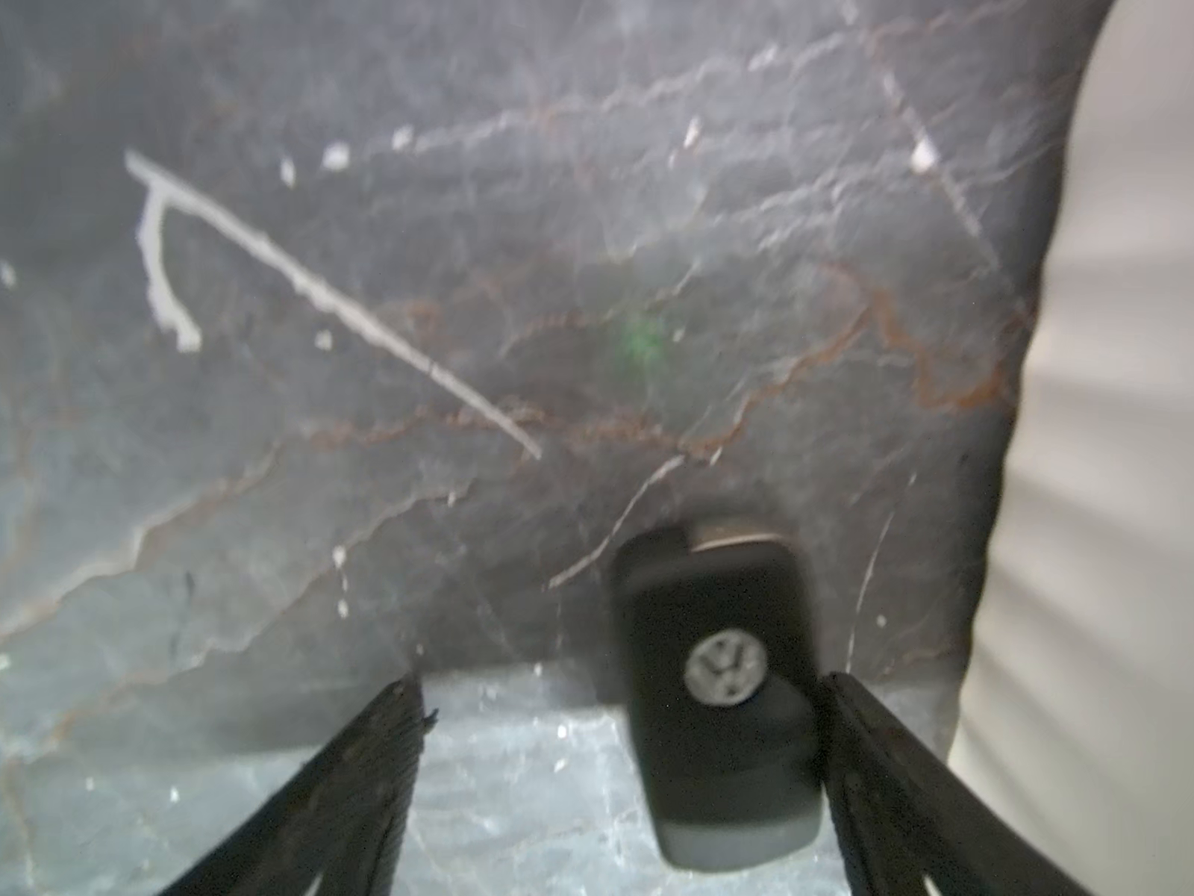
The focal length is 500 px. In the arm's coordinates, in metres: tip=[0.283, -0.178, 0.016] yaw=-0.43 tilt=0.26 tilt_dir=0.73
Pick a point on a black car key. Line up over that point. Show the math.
Black car key: at (719, 697)
Spot straight below the gripper: (619, 712)
Gap right in the picture ≈ 0.016 m
Gap up in the picture ≈ 0.012 m
Picture right, in the arm's axes = (cos(yaw), sin(yaw)) = (cos(-0.43), sin(-0.43)) = (0.909, -0.417)
Picture up, in the arm's axes = (-sin(yaw), cos(yaw)) = (0.417, 0.909)
Move = gap right · picture right + gap up · picture up = 0.016 · (0.909, -0.417) + 0.012 · (0.417, 0.909) = (0.020, 0.004) m
Target = tip + move = (0.283, -0.178) + (0.020, 0.004) = (0.303, -0.174) m
Length of the move = √(0.020² + 0.004²) = 0.02040 m
Already lined up (within 0.02 m)? 0.02040 ≥ 0.02, so no
